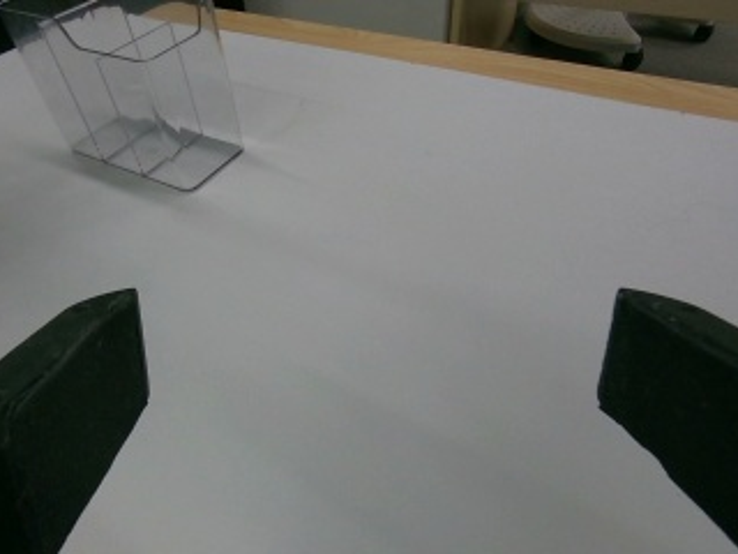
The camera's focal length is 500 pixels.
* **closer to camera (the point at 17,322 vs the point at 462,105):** the point at 17,322
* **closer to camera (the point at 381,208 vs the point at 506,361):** the point at 506,361
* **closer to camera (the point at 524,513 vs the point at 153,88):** the point at 524,513
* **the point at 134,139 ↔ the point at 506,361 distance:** 24.9 cm
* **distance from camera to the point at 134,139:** 29.8 cm
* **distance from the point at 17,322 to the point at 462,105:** 31.9 cm
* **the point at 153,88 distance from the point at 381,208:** 14.2 cm
